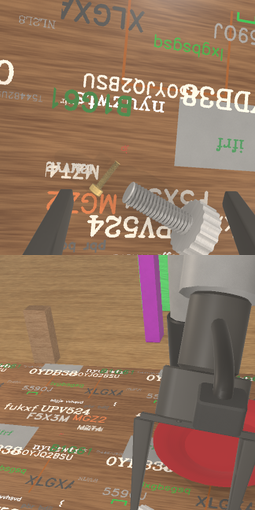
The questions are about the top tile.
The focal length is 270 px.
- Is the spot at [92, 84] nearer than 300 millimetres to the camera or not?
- Yes
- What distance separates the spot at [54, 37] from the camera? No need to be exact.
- Estimated at 191 millimetres.
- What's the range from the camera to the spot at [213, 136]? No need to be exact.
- Around 210 millimetres.
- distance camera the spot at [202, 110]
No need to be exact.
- The camera is 209 millimetres from the spot at [202, 110].
